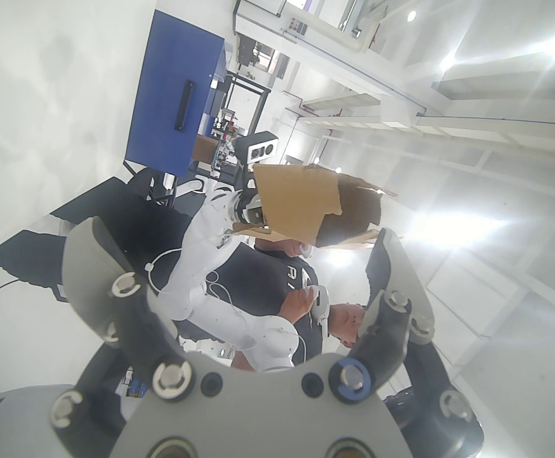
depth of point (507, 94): 378.7 centimetres
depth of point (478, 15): 359.7 centimetres
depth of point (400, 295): 8.6 centimetres
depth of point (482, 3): 348.5 centimetres
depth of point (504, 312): 344.2 centimetres
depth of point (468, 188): 424.0 centimetres
